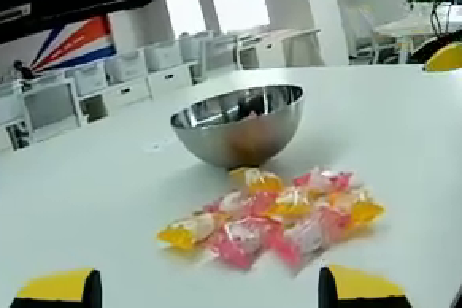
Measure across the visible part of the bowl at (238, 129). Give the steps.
Actual size ≈ 15.7 cm
Edge pixels: (178, 136), (298, 121)
Apparent size = √((298 − 178)² + (136 − 121)²) = 121 px
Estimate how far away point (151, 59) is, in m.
2.777
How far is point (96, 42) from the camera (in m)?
5.759
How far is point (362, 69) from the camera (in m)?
0.930
